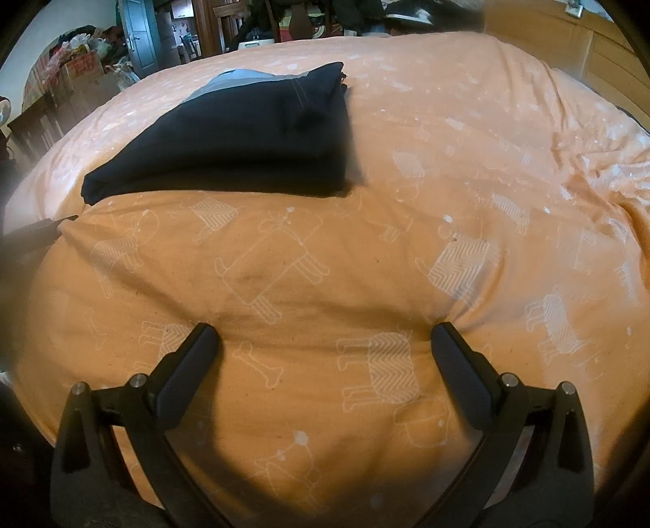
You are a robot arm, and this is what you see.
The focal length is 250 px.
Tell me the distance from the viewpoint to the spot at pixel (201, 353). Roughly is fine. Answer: about 0.09 m
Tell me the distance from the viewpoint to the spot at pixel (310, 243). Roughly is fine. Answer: about 0.13 m
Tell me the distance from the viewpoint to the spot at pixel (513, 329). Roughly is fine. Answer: about 0.10 m
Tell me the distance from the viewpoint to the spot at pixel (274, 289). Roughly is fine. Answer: about 0.12 m
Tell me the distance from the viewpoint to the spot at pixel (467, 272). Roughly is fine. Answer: about 0.12 m
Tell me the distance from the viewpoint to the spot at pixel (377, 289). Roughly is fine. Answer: about 0.12 m
